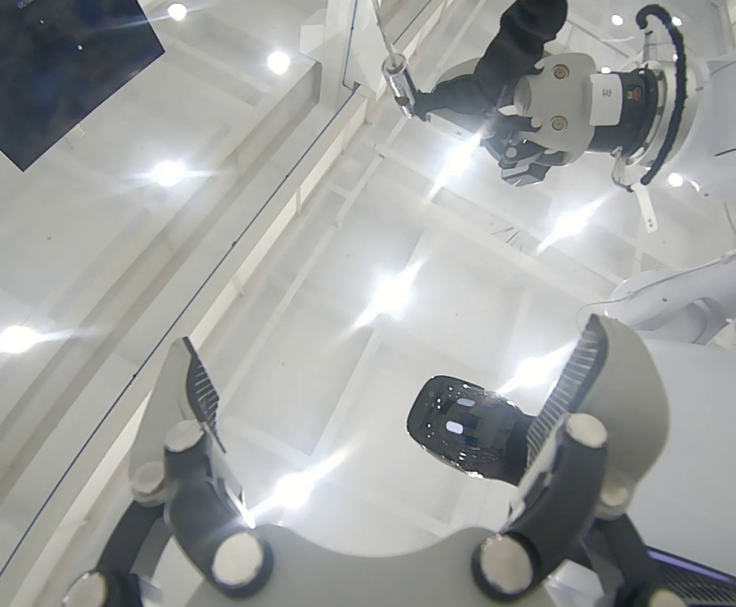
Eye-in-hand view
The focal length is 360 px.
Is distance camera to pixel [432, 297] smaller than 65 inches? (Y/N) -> N
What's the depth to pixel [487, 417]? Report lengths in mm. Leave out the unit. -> 633
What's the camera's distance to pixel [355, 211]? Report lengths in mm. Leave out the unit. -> 3978
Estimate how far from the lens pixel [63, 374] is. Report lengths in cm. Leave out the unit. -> 271.2
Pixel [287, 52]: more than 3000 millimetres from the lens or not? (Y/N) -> Y
